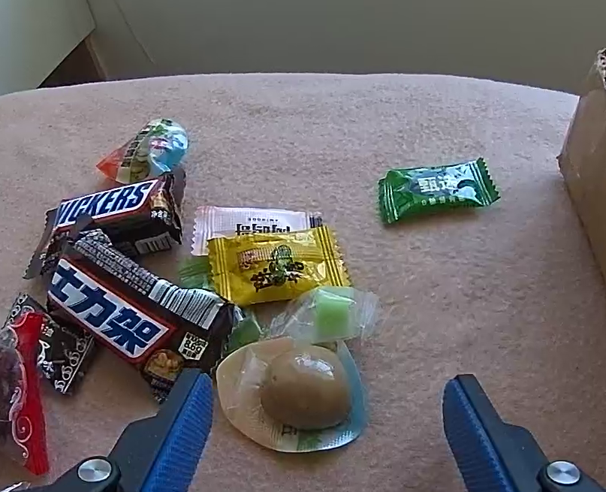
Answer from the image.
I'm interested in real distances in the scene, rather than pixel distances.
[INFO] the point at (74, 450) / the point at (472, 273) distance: 6.0 in.
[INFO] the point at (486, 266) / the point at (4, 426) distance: 6.9 in.
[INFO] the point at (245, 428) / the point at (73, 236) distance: 3.9 in.
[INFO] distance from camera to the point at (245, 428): 5.2 in.
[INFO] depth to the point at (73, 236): 6.5 in.
